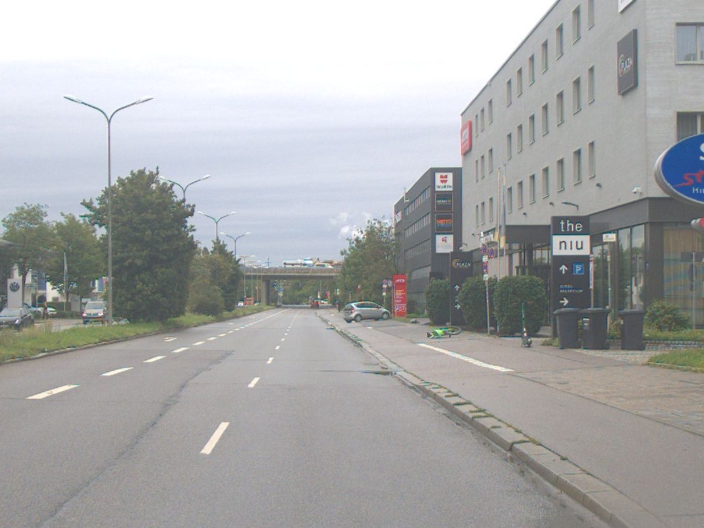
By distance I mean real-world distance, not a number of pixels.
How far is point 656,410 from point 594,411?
75cm

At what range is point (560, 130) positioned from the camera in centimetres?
5306

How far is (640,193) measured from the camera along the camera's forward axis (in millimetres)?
40505

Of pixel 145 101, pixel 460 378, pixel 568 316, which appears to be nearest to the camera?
pixel 460 378

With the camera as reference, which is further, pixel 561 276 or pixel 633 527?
pixel 561 276

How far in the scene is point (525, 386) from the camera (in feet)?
58.9

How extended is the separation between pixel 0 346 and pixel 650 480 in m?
24.5

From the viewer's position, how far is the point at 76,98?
48.2m

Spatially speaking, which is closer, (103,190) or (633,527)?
(633,527)

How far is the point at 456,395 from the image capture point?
55.0 ft

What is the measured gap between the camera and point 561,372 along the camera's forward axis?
2088 centimetres

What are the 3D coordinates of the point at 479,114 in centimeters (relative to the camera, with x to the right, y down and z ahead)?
(907, -1023, 7698)

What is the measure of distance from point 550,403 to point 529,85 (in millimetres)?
47179

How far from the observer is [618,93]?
43.5 meters

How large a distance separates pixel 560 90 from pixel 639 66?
1238 centimetres

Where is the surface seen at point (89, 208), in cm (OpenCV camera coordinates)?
(-1413, -287, 5682)

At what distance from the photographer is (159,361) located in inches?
1111

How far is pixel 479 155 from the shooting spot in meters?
77.3

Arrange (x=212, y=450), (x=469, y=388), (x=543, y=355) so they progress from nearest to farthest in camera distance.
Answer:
(x=212, y=450) < (x=469, y=388) < (x=543, y=355)

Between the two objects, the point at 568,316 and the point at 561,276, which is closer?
the point at 568,316

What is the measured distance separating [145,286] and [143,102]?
1039cm

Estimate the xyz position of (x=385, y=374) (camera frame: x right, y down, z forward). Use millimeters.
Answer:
(758, 2395, 24001)

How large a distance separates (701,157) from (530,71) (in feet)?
129
